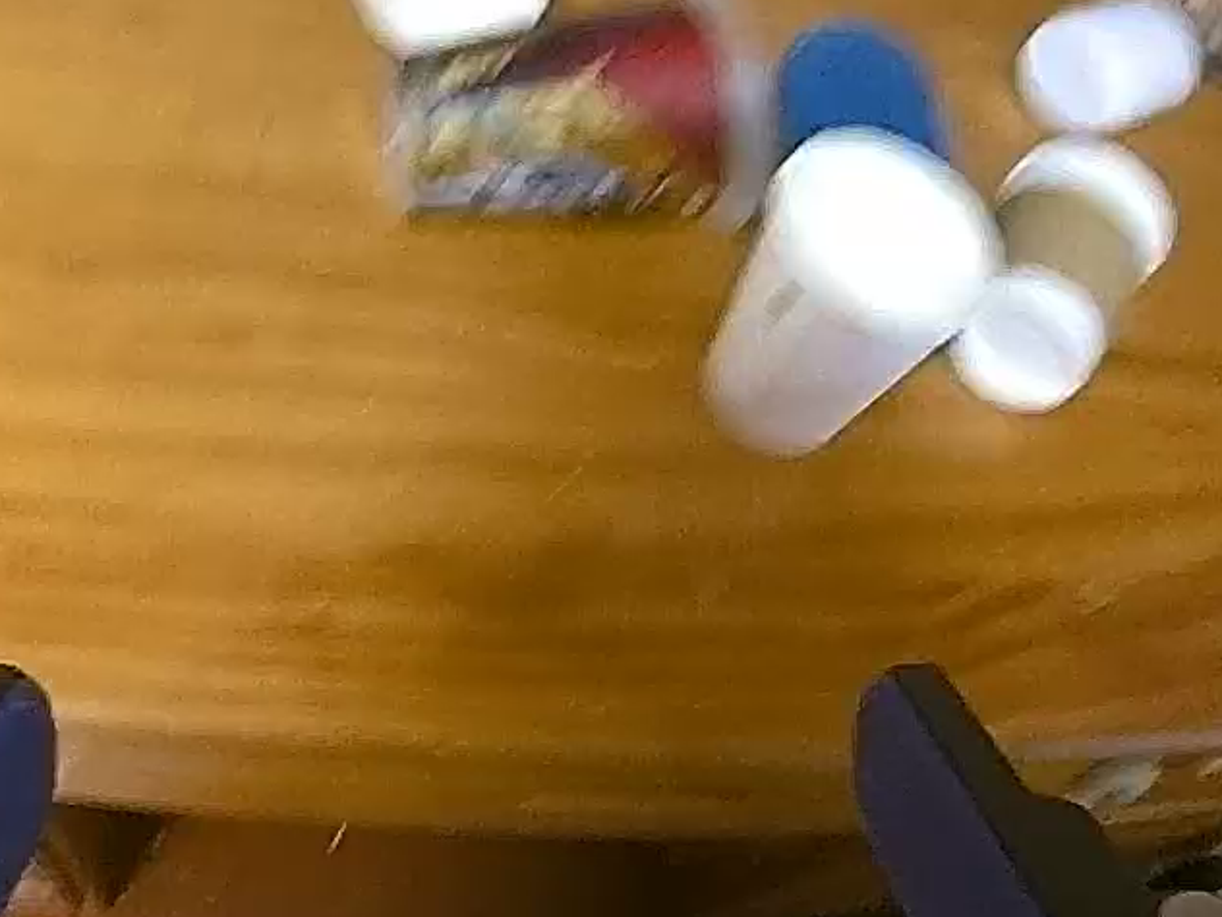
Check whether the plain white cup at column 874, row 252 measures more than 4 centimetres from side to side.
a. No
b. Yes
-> b
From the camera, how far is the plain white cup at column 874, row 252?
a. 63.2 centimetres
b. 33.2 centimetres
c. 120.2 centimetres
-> b
